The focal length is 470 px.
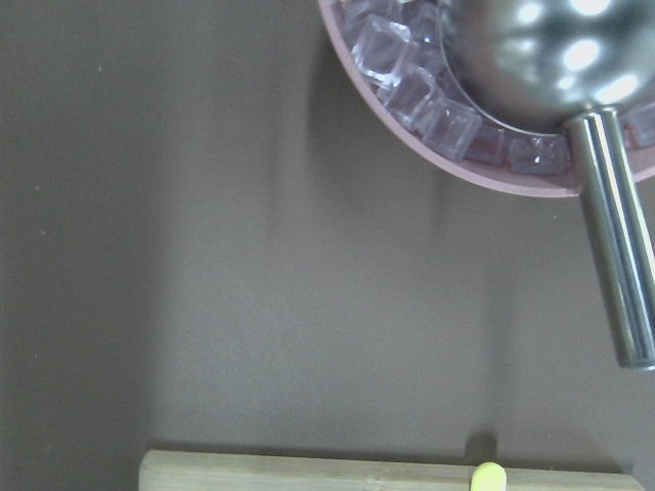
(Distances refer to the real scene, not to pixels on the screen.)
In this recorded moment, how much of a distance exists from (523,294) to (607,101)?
154 mm

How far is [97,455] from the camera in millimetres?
303

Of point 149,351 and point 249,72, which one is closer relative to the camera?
point 249,72

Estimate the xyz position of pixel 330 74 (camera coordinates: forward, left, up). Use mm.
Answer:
(269, -1, 97)

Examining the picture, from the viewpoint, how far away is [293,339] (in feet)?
0.977

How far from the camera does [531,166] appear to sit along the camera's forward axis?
0.218 metres

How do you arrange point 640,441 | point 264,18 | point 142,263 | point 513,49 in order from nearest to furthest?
1. point 513,49
2. point 264,18
3. point 142,263
4. point 640,441

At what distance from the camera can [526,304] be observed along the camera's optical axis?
305mm

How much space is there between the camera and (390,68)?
8.19 inches

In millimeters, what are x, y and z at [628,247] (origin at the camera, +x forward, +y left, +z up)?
(170, -108, -1)

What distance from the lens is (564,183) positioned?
19.8 cm

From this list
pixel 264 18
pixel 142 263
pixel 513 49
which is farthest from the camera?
pixel 142 263

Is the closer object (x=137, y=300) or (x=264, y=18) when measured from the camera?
(x=264, y=18)

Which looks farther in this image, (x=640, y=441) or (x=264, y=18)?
(x=640, y=441)

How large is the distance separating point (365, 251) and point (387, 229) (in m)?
0.019

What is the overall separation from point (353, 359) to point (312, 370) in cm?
2.7

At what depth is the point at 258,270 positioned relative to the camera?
288mm

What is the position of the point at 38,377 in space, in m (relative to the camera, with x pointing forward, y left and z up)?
(0.291, 0.179, -0.083)

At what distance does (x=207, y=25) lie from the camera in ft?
0.853

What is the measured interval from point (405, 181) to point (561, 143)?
0.313ft

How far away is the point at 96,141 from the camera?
268 millimetres

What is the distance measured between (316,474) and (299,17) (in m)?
0.274

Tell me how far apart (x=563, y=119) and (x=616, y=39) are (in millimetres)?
32
